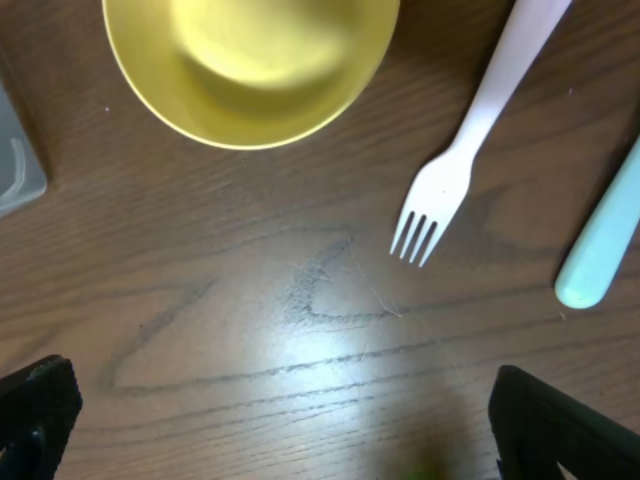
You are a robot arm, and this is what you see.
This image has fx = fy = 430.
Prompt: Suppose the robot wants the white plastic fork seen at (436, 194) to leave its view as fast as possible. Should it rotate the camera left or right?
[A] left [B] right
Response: [A]

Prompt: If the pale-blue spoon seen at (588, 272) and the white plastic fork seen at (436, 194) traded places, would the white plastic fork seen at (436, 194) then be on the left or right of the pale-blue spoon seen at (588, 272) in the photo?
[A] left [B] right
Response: [B]

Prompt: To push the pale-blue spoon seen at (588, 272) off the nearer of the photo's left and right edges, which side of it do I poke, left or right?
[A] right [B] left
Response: [B]

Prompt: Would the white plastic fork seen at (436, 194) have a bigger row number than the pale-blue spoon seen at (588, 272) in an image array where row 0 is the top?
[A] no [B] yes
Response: [A]

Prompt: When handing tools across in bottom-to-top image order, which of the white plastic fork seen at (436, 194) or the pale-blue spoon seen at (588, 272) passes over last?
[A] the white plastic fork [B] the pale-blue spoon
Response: [A]

